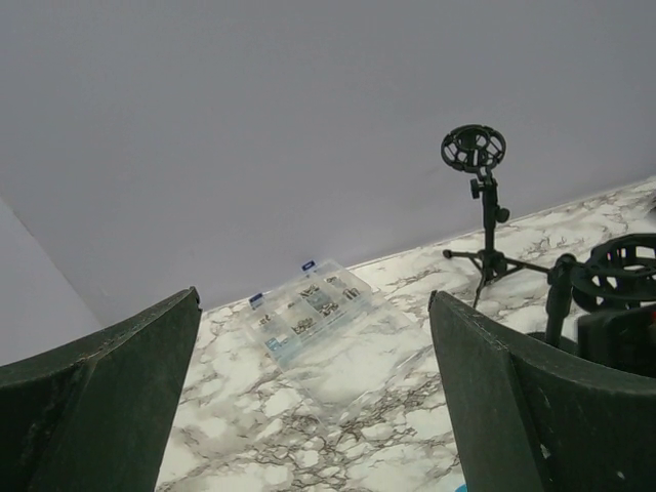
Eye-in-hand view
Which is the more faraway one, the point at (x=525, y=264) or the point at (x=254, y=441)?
The point at (x=525, y=264).
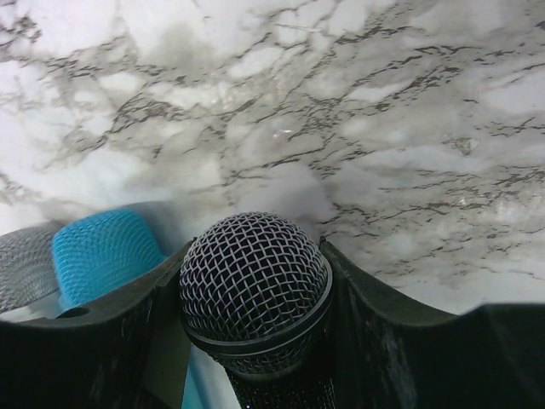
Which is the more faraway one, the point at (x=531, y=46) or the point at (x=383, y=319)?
The point at (x=531, y=46).
